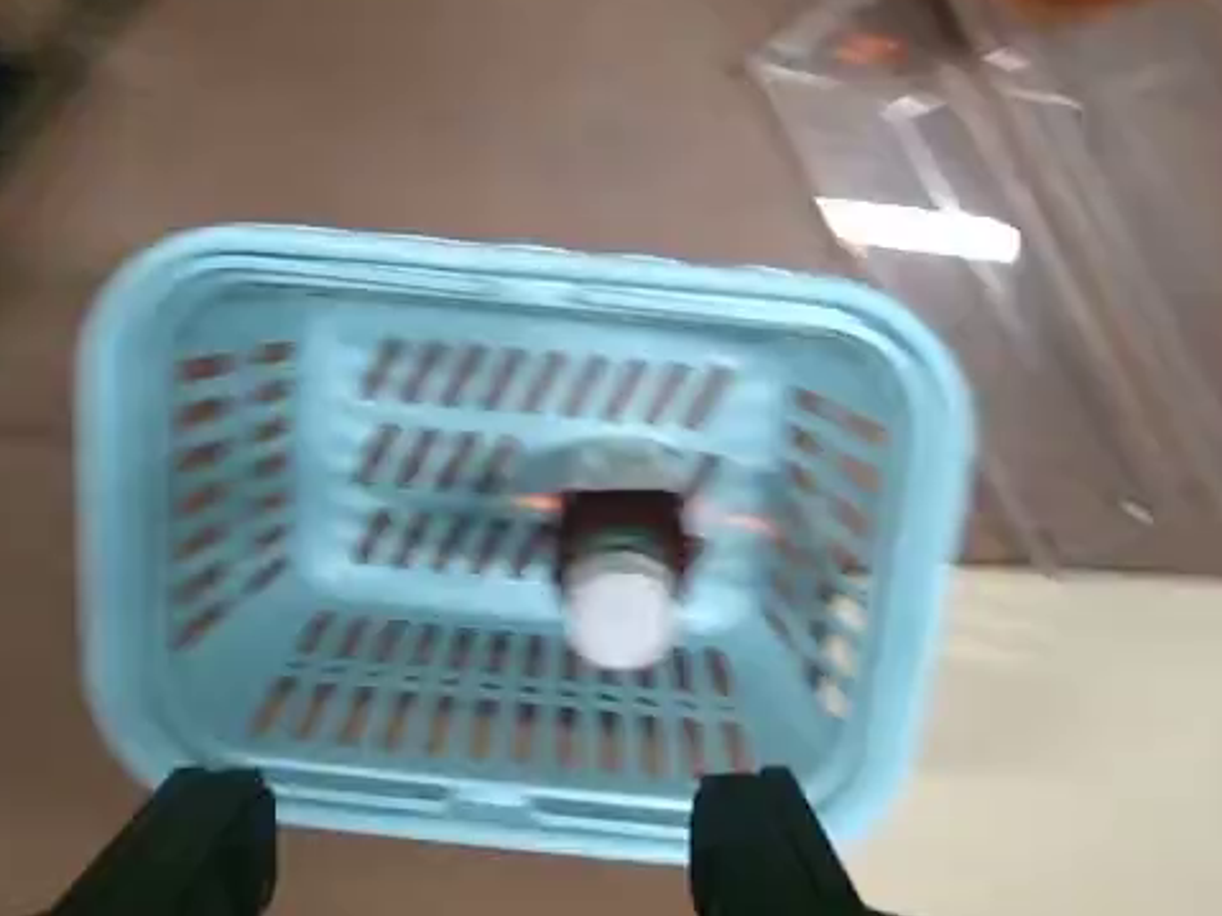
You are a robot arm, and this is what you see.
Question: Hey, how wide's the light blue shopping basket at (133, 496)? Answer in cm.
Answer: It measures about 33cm.

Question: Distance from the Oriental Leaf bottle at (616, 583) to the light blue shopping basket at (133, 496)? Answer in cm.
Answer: Straight line: 19cm.

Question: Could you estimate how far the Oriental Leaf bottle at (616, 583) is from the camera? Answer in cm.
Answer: I'd estimate 35cm.

